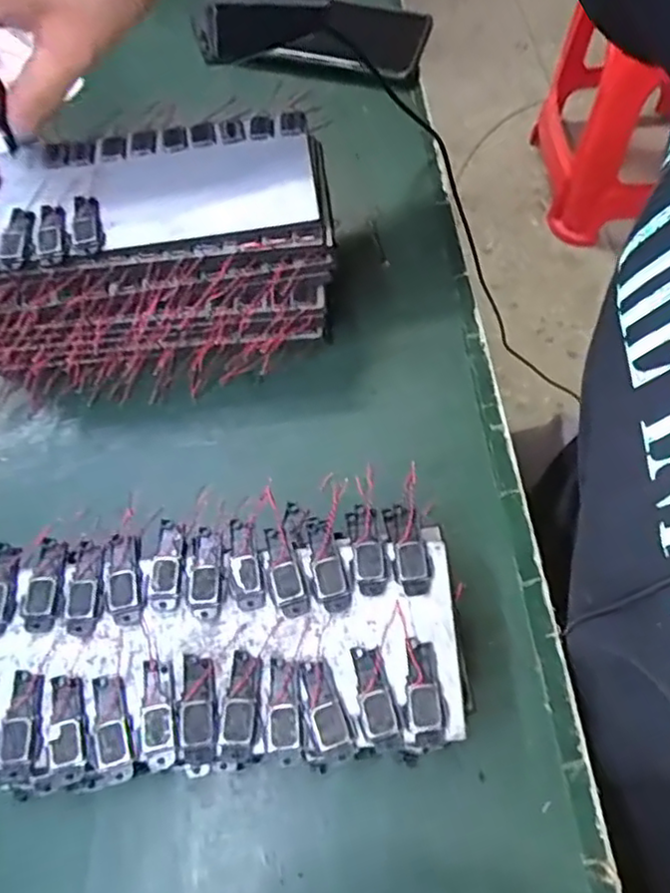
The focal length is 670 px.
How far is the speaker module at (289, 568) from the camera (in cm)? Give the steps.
Opposite edges: (269, 529), (298, 616)
Real size ≈ 4.0 cm
Size in the image = √((298 − 269)² + (616 − 529)²) = 92 px
Depth = focal length × real size ÷ size in the image = 670 × 4.0 ÷ 92 = 29.1 cm
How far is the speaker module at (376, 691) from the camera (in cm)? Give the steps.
Opposite edges: (365, 648), (385, 747)
Real size ≈ 4.0 cm
Size in the image = √((385 − 365)² + (747 − 648)²) = 101 px
Depth = focal length × real size ÷ size in the image = 670 × 4.0 ÷ 101 = 26.5 cm
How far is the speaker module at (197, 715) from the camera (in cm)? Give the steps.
Opposite edges: (198, 656), (197, 774)
Real size ≈ 4.7 cm
Size in the image = √((198 − 197)² + (774 − 656)²) = 118 px
Depth = focal length × real size ÷ size in the image = 670 × 4.7 ÷ 118 = 26.7 cm
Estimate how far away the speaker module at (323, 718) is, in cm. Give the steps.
Opposite edges: (321, 661), (328, 763)
Real size ≈ 4.0 cm
Size in the image = √((328 − 321)² + (763 − 661)²) = 102 px
Depth = focal length × real size ÷ size in the image = 670 × 4.0 ÷ 102 = 26.3 cm
